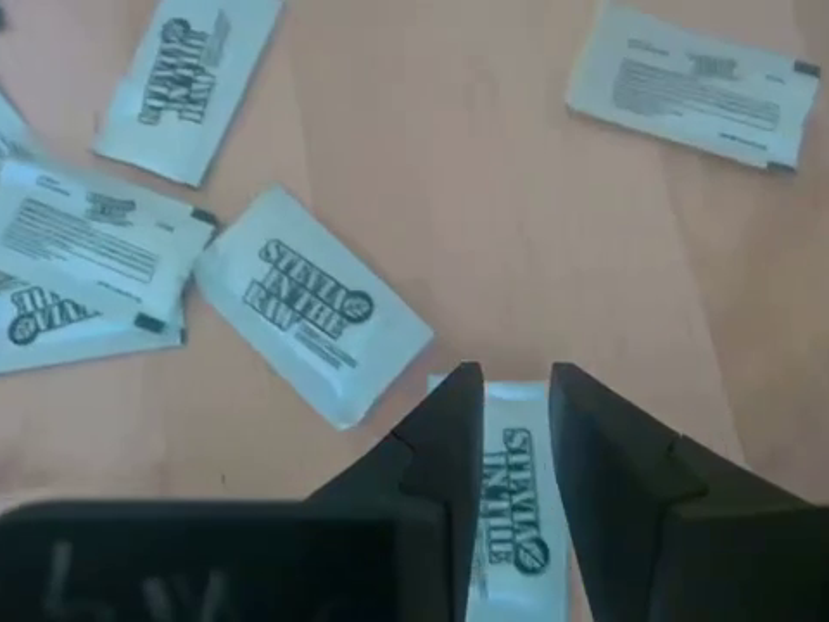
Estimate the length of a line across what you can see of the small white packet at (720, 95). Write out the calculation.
Actual span: about 6.1 cm
Opposite edges: (584, 53), (804, 121)
Span in pixels = sqrt((804 - 584)^2 + (121 - 53)^2) = 230 px
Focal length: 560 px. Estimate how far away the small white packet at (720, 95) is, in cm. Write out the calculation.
Depth = focal length * actual span / span in pixels = 560 * 6.1 / 230 = 14.9 cm
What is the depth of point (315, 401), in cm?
14.0
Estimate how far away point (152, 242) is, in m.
0.149
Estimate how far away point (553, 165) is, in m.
0.150
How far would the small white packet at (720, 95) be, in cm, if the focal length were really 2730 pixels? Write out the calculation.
Depth = focal length * actual span / span in pixels = 2730 * 6.1 / 230 = 72.4 cm
